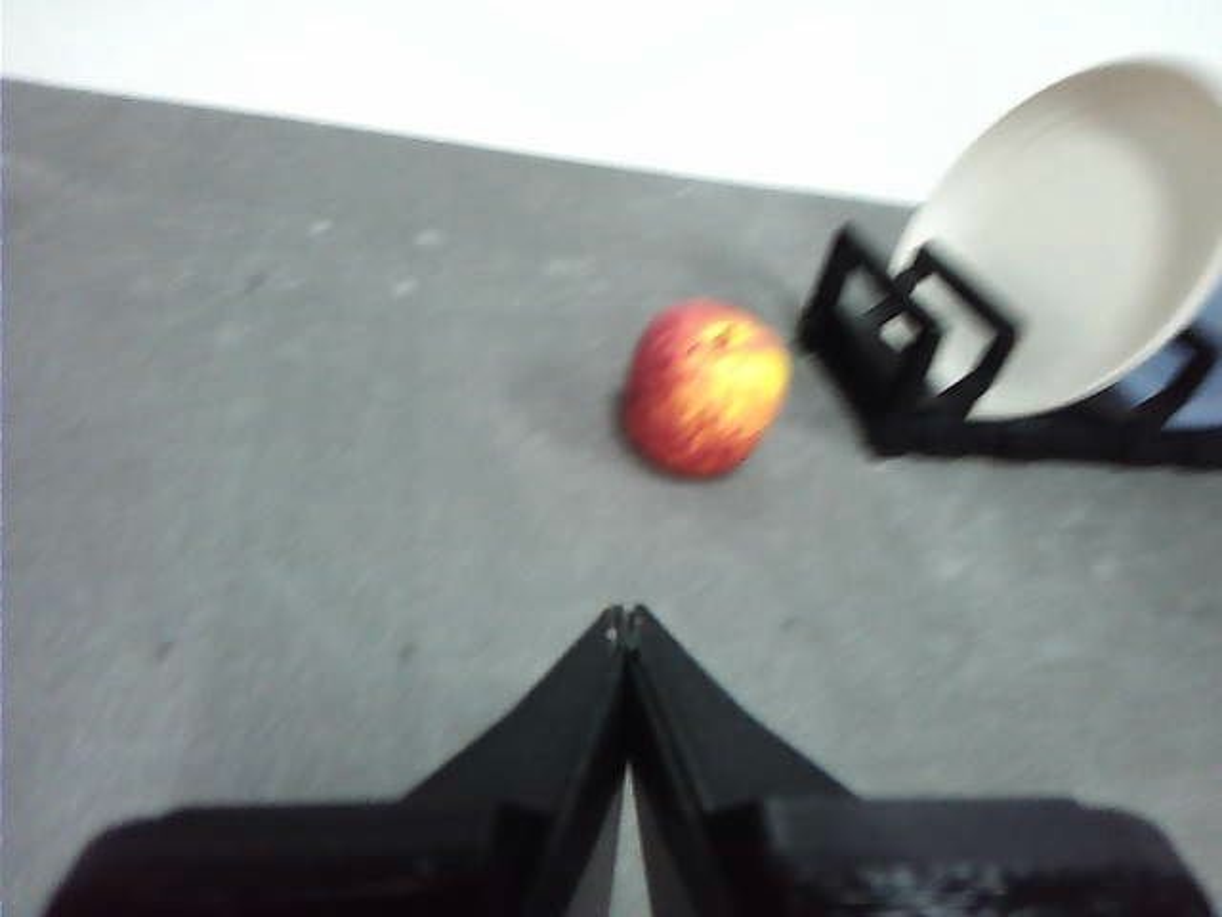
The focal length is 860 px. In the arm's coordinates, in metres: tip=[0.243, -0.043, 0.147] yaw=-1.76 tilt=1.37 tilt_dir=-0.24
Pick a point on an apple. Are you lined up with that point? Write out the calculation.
Apple: at (707, 386)
Where the gripper would land if it went straight down: below the picture
Gap right in the picture ~ 0.051 m
Gap up in the picture ~ 0.229 m
Picture right, in the arm's axes = (cos(yaw), sin(yaw)) = (cos(-1.76), sin(-1.76)) = (-0.188, -0.982)
Picture up, in the arm's axes = (-sin(yaw), cos(yaw)) = (0.982, -0.188)
Move = gap right * picture right + gap up * picture up = 0.051 * (-0.188, -0.982) + 0.229 * (0.982, -0.188) = (0.215, -0.093) m
Goal = tip + move = (0.243, -0.043) + (0.215, -0.093) = (0.458, -0.136) m
Distance to move = sqrt(0.215**2 + (-0.093)**2) = 0.234 m
Lined up (within 0.02 m)? 0.234 >= 0.02, so no
